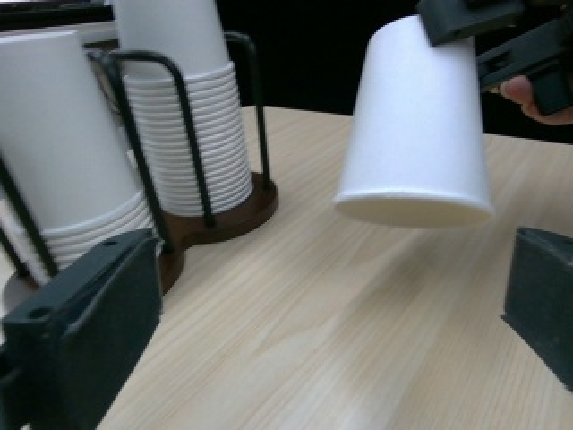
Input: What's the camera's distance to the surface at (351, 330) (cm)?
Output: approx. 19.9 cm
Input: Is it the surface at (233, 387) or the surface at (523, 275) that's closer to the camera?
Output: the surface at (523, 275)
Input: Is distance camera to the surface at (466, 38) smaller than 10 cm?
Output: nope
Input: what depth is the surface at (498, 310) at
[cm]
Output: approx. 20.0 cm
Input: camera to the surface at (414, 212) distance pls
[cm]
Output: approx. 17.8 cm
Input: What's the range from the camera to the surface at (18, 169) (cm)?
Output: approx. 18.9 cm
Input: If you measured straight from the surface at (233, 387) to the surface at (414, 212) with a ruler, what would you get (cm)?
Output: approx. 11.5 cm
